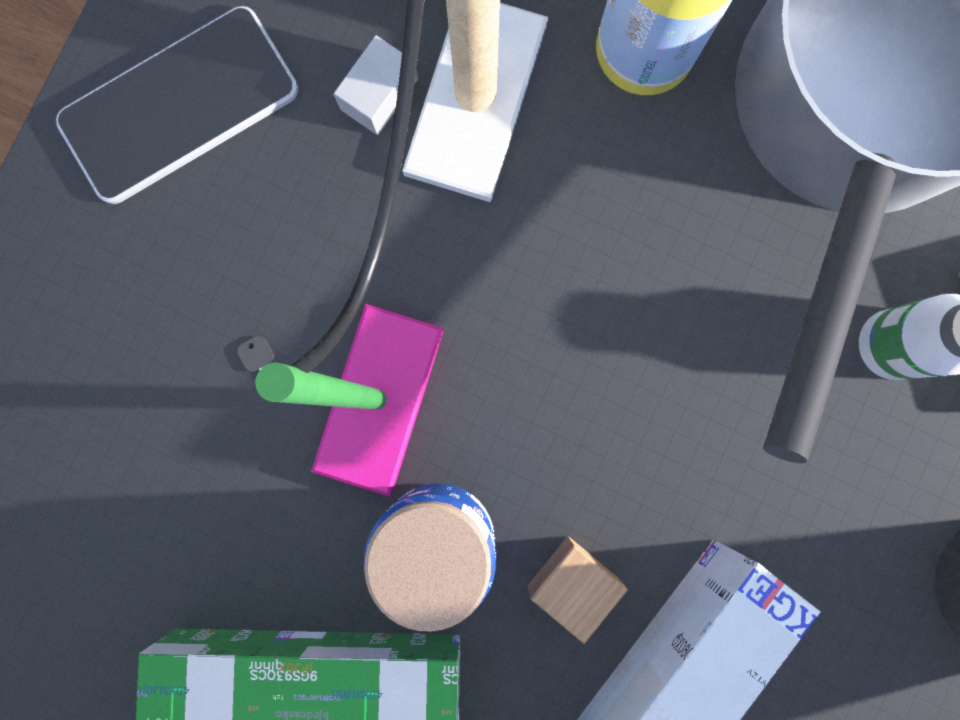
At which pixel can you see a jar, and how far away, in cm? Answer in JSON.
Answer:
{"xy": [431, 557], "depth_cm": 43.0}

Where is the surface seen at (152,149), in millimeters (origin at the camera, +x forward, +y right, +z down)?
(544, -209, -135)

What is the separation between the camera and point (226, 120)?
1.786ft

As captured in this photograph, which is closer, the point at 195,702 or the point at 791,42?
the point at 195,702

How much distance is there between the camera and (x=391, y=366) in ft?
1.727

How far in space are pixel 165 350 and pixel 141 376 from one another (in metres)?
0.022

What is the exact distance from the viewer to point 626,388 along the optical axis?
0.540 meters

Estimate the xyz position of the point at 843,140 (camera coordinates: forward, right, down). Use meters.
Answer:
(0.453, 0.194, -0.117)

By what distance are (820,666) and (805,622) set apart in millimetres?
108

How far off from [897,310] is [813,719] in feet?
0.839

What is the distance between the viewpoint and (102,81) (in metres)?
0.555

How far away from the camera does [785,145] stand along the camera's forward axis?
0.506m

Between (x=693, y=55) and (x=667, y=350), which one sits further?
(x=667, y=350)

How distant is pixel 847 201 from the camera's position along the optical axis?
453mm

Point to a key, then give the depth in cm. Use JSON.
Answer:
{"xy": [255, 354], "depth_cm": 53.9}

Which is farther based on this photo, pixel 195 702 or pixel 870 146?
pixel 870 146

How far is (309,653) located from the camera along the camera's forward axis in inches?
18.93

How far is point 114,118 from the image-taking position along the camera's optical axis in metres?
0.545

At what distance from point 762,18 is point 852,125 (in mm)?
97
